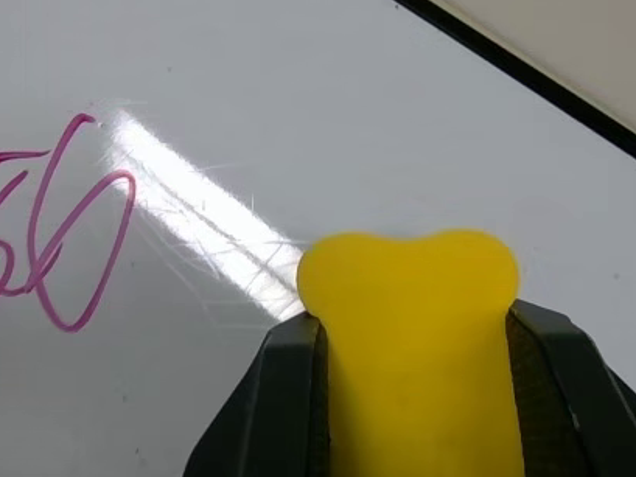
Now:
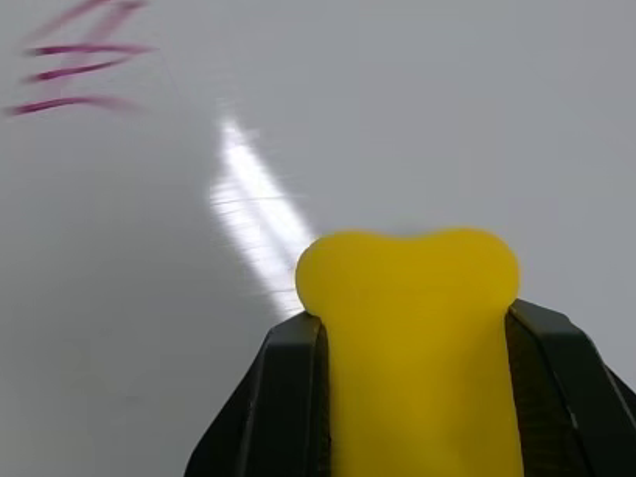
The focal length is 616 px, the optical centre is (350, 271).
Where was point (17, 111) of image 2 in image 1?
out of view
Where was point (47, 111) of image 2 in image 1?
out of view
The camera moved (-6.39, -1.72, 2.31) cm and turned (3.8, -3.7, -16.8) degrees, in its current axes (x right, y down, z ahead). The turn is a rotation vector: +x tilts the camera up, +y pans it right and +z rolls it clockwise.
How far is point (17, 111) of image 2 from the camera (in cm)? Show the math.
Match in image 1: out of view, so can't triangulate
Depth by eye ≈ 12.3 cm
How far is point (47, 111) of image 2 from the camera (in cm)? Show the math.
Match in image 1: out of view, so can't triangulate
Depth by eye ≈ 12.3 cm
